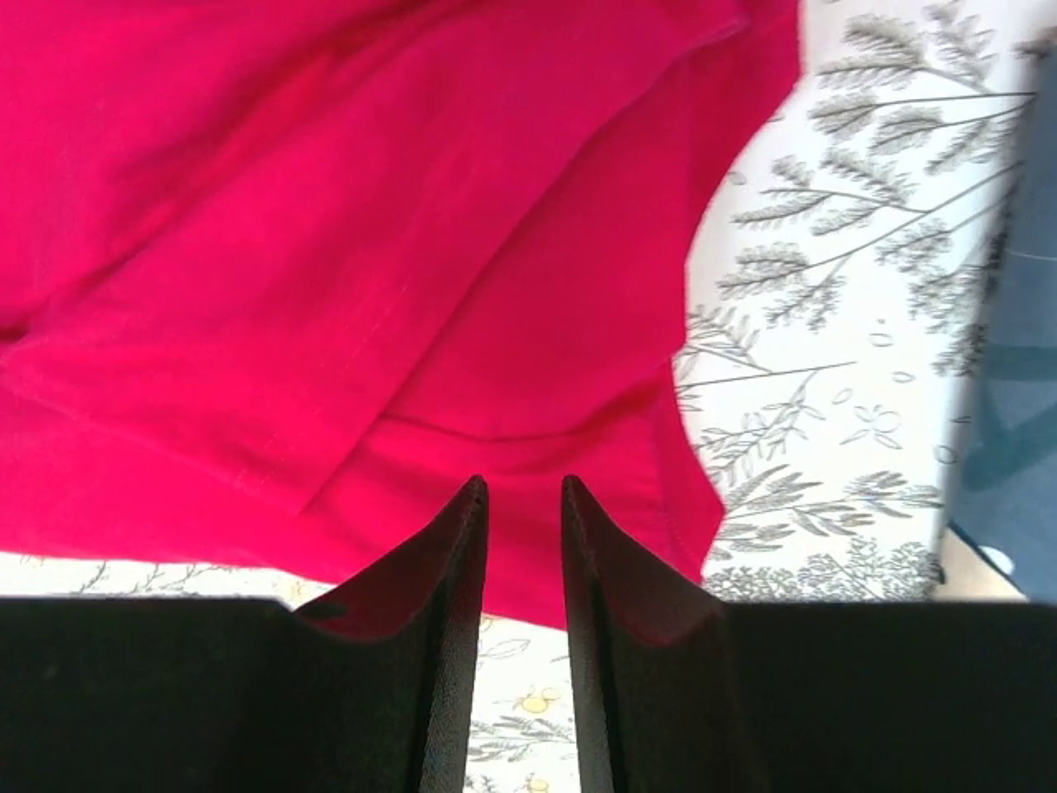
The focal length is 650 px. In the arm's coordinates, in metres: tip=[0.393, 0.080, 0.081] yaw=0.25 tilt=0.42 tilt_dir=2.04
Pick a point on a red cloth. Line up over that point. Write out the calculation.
Red cloth: at (342, 256)
Going straight down, the gripper lands at: (542, 390)
Error right in the picture ≈ -0.055 m
Error up in the picture ≈ 0.041 m
Picture right, in the arm's axes = (cos(yaw), sin(yaw)) = (cos(0.25), sin(0.25)) = (0.969, 0.247)
Picture up, in the arm's axes = (-sin(yaw), cos(yaw)) = (-0.247, 0.969)
Move = error right · picture right + error up · picture up = -0.055 · (0.969, 0.247) + 0.041 · (-0.247, 0.969) = (-0.063, 0.026) m
Target = tip + move = (0.393, 0.080) + (-0.063, 0.026) = (0.330, 0.106) m
Length of the move = √((-0.063)² + 0.026²) = 0.068 m
Lined up before the move (within 0.02 m)? 0.068 ≥ 0.02, so no
